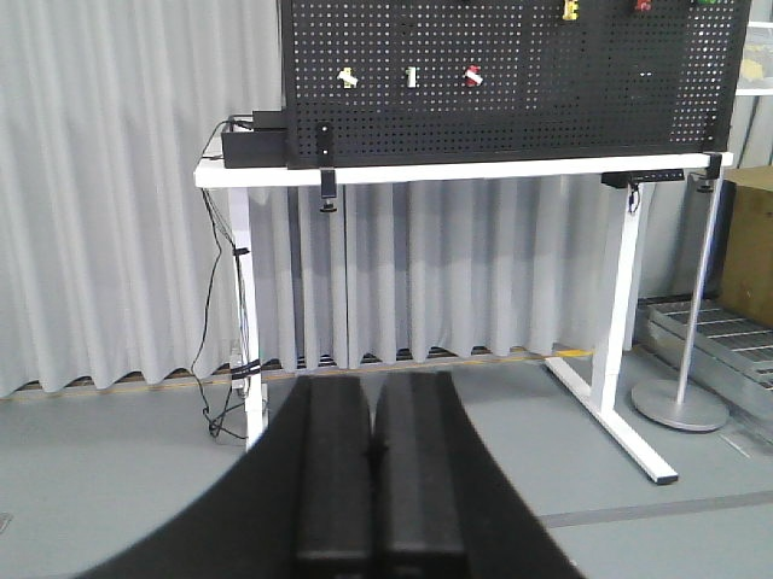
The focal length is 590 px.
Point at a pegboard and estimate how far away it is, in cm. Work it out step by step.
Position in the image: (616, 81)
Opposite edges: (285, 83), (734, 83)
Apparent size = 734 - 285 = 449 px
Actual size: about 96.8 cm
Depth = focal length * actual size / apparent size = 590 * 96.8 / 449 = 127.2 cm
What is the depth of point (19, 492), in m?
1.526
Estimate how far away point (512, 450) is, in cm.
170.1
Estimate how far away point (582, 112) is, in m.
1.262
